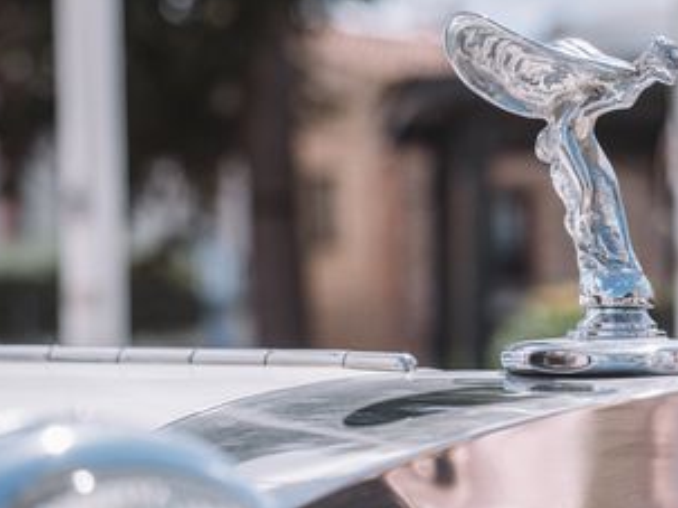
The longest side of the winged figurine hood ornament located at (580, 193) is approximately 154 millimetres.
